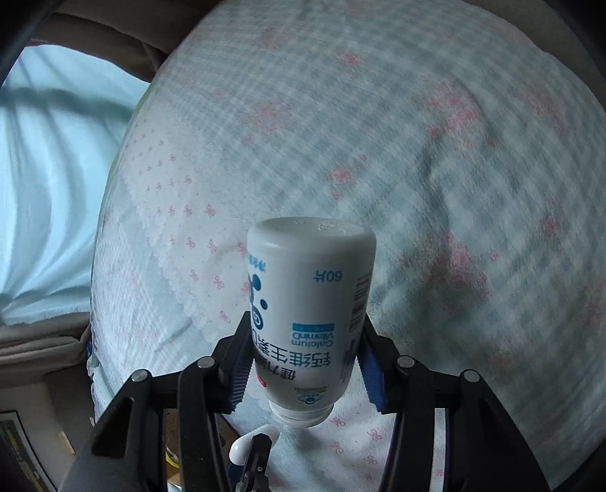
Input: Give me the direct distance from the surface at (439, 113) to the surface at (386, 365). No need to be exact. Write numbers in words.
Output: sixteen centimetres
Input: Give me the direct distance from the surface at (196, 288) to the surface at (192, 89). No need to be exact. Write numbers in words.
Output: twenty-seven centimetres
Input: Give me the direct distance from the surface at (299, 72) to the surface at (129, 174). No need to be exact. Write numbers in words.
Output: thirty-six centimetres
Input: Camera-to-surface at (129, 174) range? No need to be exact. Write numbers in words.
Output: thirty-two centimetres
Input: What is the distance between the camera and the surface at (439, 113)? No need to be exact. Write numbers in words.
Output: twelve centimetres
